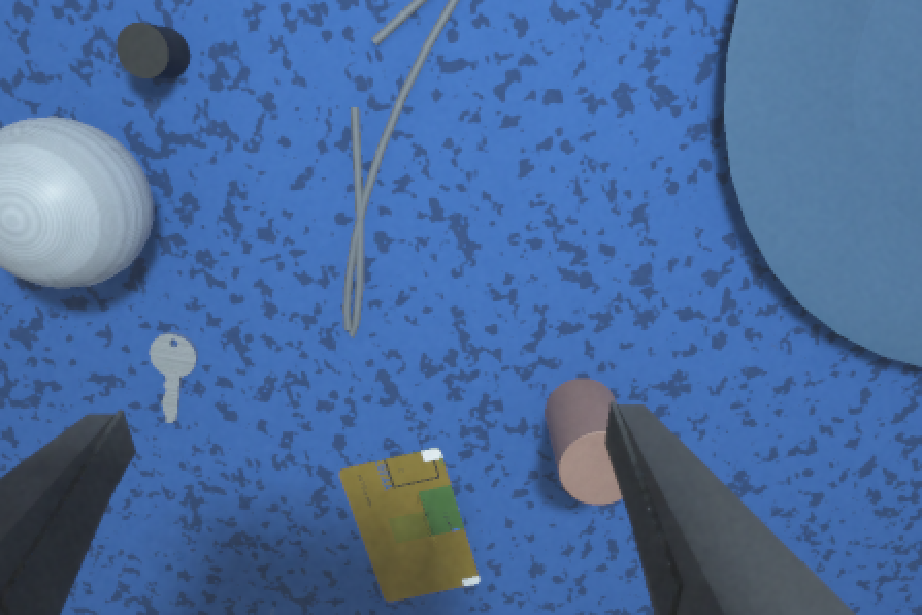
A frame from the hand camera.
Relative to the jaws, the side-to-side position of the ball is 12.7 cm left.
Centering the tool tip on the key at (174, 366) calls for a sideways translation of 11.8 cm left.
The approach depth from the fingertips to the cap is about 21.5 cm.
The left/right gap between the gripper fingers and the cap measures 9.9 cm left.
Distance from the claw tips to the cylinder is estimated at 20.7 cm.
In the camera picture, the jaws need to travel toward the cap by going up.
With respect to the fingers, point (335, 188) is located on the left.
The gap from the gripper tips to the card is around 28.8 cm.
